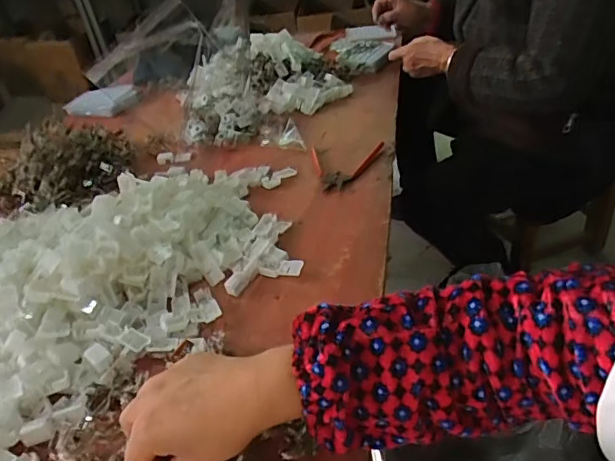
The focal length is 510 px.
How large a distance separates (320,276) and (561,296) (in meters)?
0.304

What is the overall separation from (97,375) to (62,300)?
96mm

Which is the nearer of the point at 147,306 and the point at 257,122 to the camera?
the point at 147,306

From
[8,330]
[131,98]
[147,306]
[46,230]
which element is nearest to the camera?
[8,330]

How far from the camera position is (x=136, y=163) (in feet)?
2.881

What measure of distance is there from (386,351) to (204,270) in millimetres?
321

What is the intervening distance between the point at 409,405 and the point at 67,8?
9.117 feet

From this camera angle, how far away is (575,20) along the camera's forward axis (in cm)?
78.3

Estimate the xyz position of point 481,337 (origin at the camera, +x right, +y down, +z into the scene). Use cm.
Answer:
(11.4, 7.0, 32.5)

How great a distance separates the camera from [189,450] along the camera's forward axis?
1.145 feet

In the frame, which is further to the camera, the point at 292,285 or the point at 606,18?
the point at 606,18

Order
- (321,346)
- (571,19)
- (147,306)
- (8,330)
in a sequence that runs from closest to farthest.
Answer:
1. (321,346)
2. (8,330)
3. (147,306)
4. (571,19)

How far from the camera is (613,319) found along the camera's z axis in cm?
27.7

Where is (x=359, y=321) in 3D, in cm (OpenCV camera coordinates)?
(3.6, 6.2, 34.2)

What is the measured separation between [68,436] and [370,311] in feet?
0.878

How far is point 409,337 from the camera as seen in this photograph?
0.332 meters

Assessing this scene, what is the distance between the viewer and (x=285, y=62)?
1003mm

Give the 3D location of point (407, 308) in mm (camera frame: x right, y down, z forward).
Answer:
(69, 54, 345)

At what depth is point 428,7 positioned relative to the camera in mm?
1150

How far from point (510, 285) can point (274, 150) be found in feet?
1.815

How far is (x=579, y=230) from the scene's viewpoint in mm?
1235

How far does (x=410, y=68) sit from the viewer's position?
3.345 ft

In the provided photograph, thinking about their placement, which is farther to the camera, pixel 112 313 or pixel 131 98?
pixel 131 98
